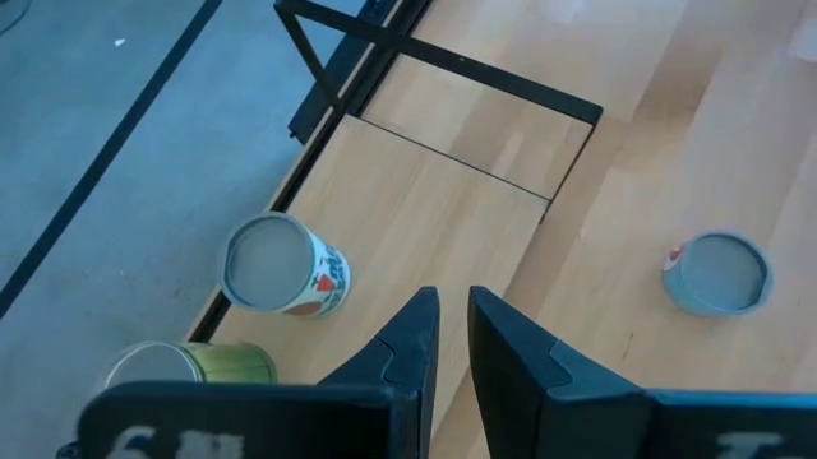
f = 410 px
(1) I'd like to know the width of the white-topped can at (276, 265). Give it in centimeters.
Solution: Best guess: 6.1 cm.
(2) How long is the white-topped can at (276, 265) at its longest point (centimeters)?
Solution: Best guess, 9.6 cm.
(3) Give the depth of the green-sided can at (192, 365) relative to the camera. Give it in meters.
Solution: Around 0.241 m.
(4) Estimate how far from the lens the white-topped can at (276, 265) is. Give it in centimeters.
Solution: It's roughly 26.7 cm from the lens.
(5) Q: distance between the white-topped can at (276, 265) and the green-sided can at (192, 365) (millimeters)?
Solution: Estimated: 75 mm.
